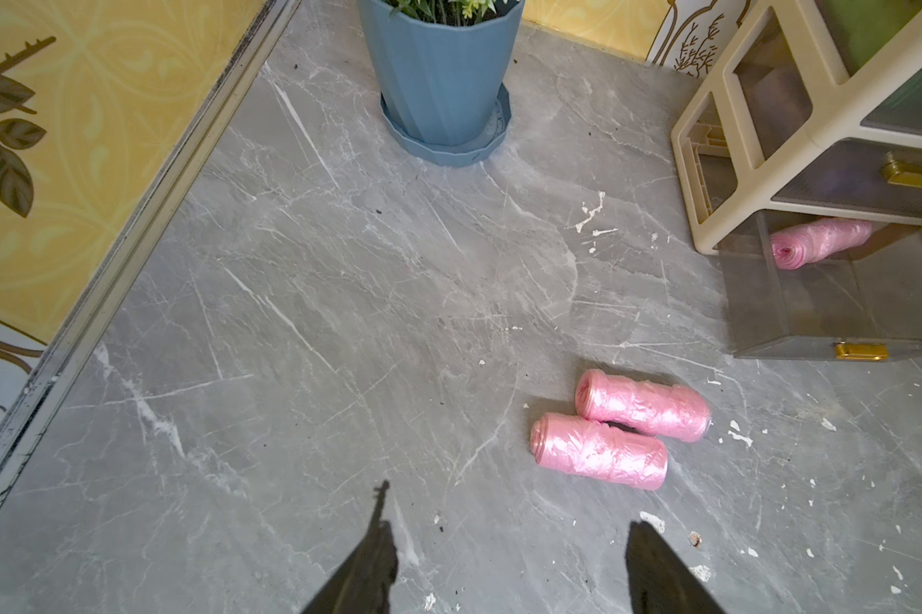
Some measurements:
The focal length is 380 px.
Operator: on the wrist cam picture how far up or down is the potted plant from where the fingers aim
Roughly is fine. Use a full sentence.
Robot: Measured in the wrist cam image, the potted plant's vertical distance from the end effector's aim line is 14 centimeters up.
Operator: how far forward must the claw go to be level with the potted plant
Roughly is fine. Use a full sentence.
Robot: Along where the gripper points, the separation between its tips and the potted plant is 27 centimeters.
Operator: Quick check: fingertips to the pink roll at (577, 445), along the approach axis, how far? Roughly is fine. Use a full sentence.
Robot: The approach-axis offset between the TCP and the pink roll at (577, 445) is 15 centimeters.
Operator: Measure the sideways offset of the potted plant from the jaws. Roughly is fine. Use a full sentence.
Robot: The arm's lateral step to align the jaws with the potted plant is 5 centimeters left.
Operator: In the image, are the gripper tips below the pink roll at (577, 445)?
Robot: Yes.
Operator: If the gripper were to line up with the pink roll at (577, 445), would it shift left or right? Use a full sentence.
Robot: To center on the pink roll at (577, 445), the arm must translate right.
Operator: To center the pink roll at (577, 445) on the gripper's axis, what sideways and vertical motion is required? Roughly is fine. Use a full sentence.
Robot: To center the pink roll at (577, 445) on the tool axis, the gripper moves 5 centimeters right and 11 centimeters down.
